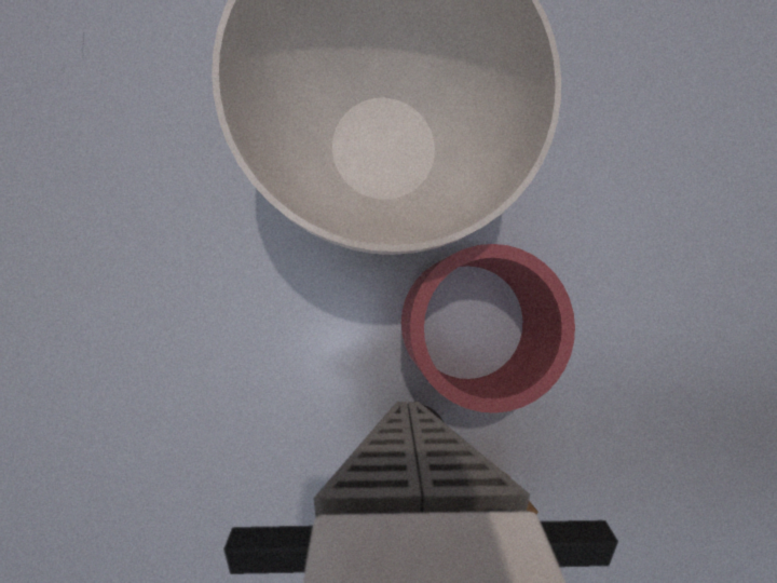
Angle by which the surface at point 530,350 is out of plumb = 0°
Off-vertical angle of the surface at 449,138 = 54°
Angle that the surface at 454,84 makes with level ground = 44°
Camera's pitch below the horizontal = 86°
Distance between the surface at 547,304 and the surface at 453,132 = 123 mm
